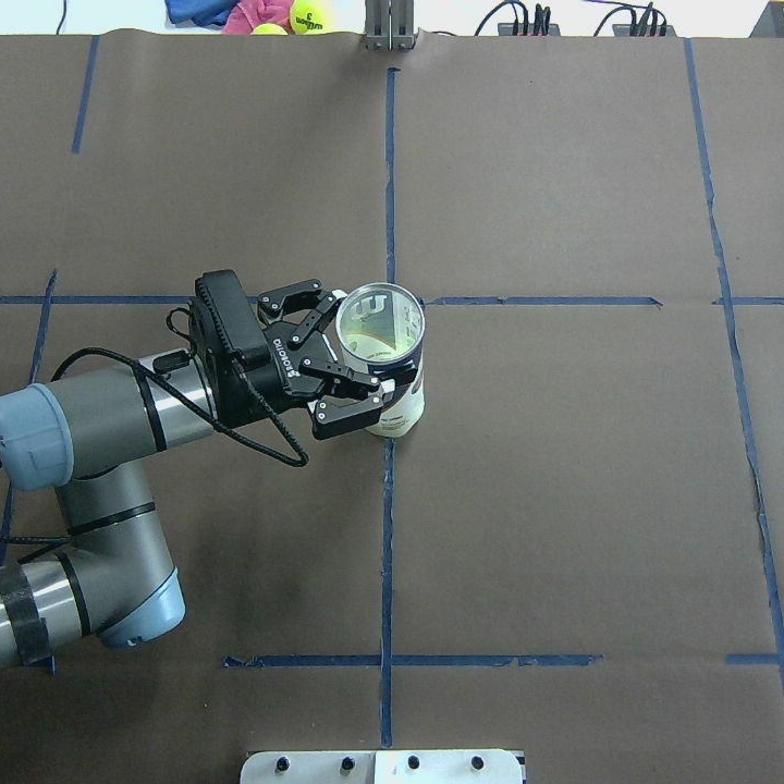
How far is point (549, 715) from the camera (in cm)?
73.8
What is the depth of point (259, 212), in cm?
93.9
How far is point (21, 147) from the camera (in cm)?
97.3
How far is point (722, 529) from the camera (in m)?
0.801
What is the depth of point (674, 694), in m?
0.746
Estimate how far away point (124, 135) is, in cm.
97.5
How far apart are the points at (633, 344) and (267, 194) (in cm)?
47.9
